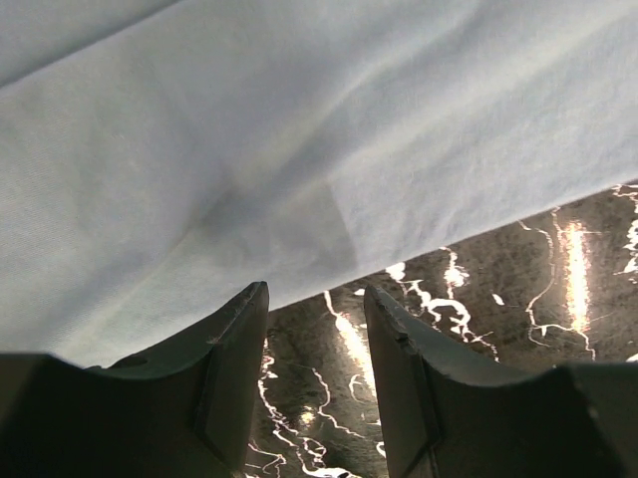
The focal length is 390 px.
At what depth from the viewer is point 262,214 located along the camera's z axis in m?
0.16

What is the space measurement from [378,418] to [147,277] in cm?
16.8

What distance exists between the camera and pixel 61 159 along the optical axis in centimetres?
13.7

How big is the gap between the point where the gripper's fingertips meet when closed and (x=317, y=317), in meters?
0.05

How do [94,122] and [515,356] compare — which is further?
[515,356]

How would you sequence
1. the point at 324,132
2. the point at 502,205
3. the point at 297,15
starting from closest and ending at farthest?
the point at 297,15 < the point at 324,132 < the point at 502,205

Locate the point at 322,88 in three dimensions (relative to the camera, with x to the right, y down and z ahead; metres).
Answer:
(0.001, -0.052, 0.131)

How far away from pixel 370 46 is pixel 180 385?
0.376ft

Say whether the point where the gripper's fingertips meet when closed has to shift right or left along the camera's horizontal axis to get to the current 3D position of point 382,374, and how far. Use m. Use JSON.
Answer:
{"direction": "right", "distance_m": 0.021}

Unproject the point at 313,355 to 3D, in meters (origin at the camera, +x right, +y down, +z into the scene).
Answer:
(-0.004, 0.060, 0.208)

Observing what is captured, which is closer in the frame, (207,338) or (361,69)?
(207,338)

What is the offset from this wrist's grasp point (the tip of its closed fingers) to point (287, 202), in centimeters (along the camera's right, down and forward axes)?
(-1.1, -3.5, 0.5)

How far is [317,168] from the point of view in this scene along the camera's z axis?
0.15 metres

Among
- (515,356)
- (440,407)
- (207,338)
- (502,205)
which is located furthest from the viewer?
(515,356)

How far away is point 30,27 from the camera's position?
114 mm

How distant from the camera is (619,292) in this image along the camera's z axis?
20.2 cm

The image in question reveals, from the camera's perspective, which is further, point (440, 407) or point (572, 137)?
point (572, 137)

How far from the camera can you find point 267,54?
124 mm

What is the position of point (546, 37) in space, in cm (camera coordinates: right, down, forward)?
(7.5, -6.8, 12.7)

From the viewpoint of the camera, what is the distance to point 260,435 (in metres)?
0.25

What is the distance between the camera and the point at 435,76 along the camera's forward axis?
0.13 m

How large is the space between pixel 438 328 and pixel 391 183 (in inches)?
3.61

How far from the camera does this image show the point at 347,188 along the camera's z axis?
15.3 cm

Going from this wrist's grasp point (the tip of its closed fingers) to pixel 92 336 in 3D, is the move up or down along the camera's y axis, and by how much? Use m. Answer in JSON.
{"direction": "down", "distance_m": 0.026}

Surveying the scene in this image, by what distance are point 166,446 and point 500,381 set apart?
0.176 ft

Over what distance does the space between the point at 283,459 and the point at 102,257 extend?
188 mm

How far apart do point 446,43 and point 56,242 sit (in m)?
0.16
